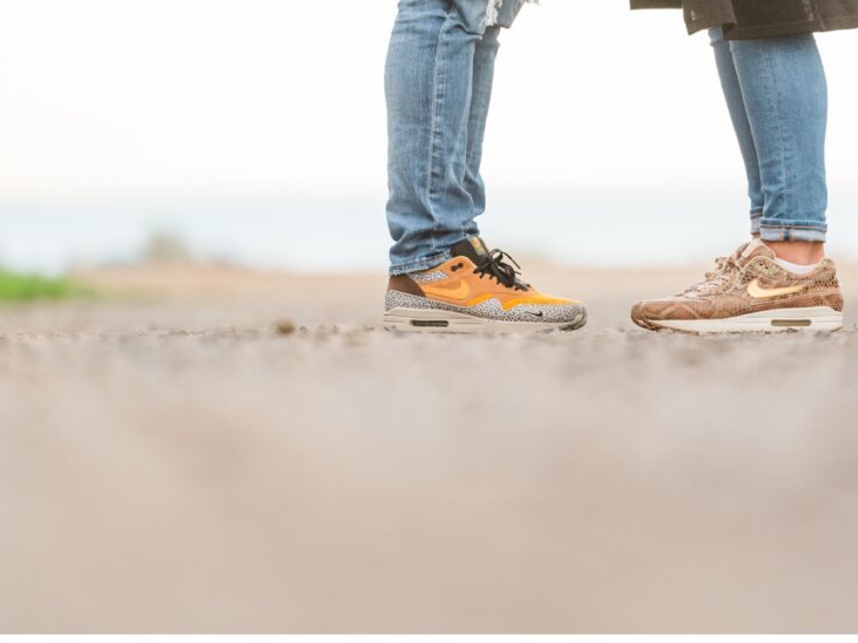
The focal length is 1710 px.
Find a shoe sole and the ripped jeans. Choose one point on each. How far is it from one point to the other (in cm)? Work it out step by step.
Shoe sole: pixel (758, 323), depth ≈ 241.2 cm
Ripped jeans: pixel (457, 31), depth ≈ 237.9 cm
Gap across the image ≈ 59.0 cm
Depth gap = 241.2 - 237.9 = 3.3 cm
Distance = √(gap across the image² + depth gap²) = √(59.0² + 3.3²) = 59.1 cm
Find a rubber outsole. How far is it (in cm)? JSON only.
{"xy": [466, 323], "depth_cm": 242.5}
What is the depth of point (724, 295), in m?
2.428
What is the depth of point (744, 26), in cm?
238.7
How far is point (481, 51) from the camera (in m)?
2.453
